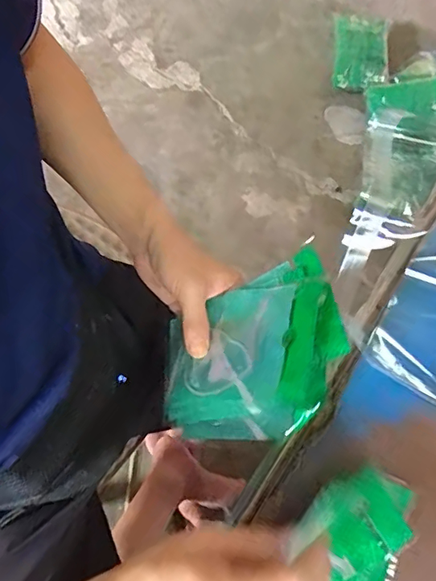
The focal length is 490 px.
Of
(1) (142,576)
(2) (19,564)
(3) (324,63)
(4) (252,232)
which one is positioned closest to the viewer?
(1) (142,576)

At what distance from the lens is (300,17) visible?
1447mm

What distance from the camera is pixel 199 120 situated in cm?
131.9

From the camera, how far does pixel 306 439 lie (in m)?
0.381

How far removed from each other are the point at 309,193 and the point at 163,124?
1.429 ft

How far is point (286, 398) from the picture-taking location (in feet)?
1.200

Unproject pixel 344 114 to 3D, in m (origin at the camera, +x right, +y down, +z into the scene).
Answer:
(0.333, -0.462, 1.308)

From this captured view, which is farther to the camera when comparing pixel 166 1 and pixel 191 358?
pixel 166 1

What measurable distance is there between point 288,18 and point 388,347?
4.494 ft

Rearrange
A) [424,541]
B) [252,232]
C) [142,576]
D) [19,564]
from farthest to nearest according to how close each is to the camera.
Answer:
[252,232], [19,564], [424,541], [142,576]

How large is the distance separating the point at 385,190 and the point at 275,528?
0.284 m

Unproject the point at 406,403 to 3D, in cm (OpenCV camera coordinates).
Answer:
(14.6, 8.8, 37.7)

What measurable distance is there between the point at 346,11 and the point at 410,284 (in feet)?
4.267

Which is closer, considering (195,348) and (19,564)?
(195,348)

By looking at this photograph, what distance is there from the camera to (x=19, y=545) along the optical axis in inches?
20.83

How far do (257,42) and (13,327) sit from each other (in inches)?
52.24

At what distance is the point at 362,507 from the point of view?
1.159 feet

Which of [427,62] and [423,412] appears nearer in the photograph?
[423,412]

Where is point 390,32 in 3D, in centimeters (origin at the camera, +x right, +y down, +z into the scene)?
(48.9, -73.0, 141.7)

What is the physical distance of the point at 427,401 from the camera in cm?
37.4

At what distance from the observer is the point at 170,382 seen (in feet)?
1.397

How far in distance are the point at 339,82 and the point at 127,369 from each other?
3.597ft

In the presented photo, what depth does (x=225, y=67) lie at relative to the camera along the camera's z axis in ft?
4.787
